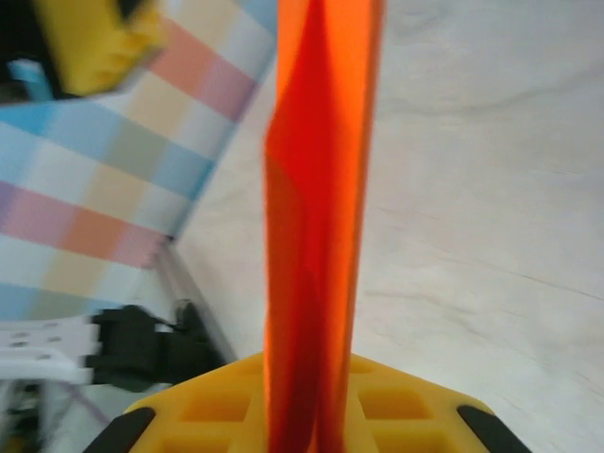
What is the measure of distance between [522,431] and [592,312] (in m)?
0.087

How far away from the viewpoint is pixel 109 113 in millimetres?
604

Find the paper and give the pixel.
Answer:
(315, 217)

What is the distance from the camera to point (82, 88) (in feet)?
0.482

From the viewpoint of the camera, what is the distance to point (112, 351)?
0.399 metres

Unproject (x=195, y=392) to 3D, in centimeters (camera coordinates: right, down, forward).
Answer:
(-1.9, 3.1, 6.9)

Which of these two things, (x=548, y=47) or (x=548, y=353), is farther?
(x=548, y=47)

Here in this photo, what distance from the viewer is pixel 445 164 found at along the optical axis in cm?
33.6

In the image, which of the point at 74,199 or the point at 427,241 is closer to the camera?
the point at 427,241

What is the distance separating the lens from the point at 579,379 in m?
0.223

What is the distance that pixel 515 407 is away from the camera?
24.2 centimetres

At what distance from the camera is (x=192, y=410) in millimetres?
66

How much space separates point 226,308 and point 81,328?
175mm

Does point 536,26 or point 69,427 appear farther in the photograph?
point 69,427

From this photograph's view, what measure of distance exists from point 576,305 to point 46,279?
2.495 ft

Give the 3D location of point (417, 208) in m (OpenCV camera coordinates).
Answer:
(0.111, -0.018, 0.343)

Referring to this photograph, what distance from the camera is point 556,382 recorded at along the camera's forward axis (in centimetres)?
23.1

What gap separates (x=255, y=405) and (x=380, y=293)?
29.2 cm
